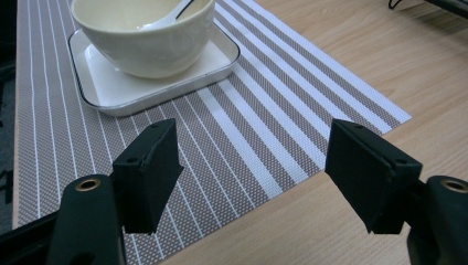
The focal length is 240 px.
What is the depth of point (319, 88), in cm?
23.0
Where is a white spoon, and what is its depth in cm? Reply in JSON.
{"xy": [174, 13], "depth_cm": 26.1}
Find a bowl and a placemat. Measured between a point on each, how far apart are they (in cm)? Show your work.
Bowl: at (153, 53), depth ~ 19.0 cm
Placemat: at (254, 119), depth ~ 20.7 cm
Gap across the image ~ 9.6 cm
Depth gap = 20.7 - 19.0 = 1.7 cm
Total distance = sqrt(gap across the image**2 + depth gap**2) = sqrt(9.6**2 + 1.7**2) = 9.7 cm
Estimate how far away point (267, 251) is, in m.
0.143
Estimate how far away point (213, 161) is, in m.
0.182
